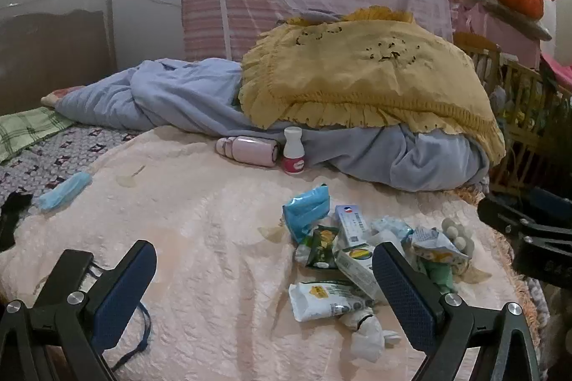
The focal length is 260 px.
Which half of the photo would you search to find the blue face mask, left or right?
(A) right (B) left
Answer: B
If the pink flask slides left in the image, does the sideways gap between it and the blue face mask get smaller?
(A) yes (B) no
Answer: A
